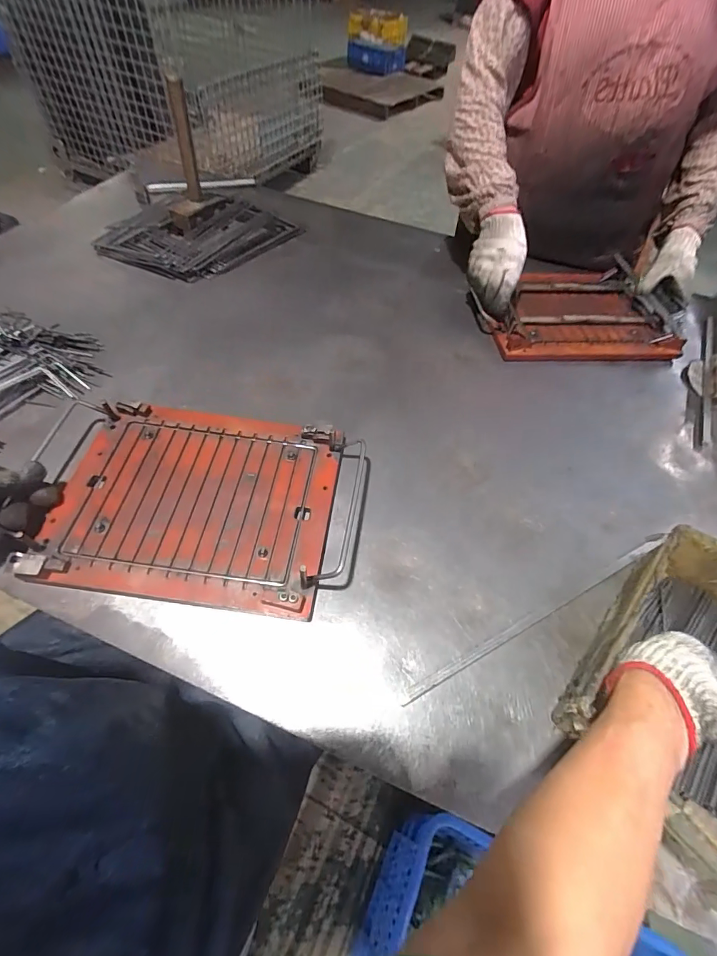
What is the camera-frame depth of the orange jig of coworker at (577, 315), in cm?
75.2
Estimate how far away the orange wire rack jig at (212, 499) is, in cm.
50.0
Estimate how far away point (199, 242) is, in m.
0.82
